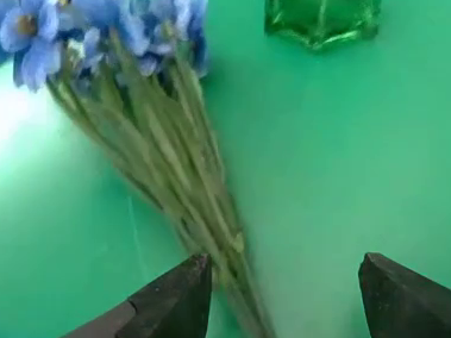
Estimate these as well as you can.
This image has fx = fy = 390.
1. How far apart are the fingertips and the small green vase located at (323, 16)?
about 13 cm
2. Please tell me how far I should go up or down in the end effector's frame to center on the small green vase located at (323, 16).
up by 8 cm
